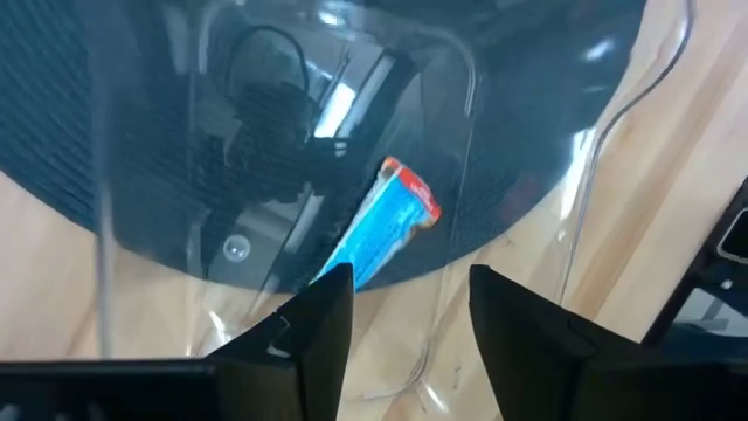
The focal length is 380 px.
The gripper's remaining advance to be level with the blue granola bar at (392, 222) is 7.9 cm.
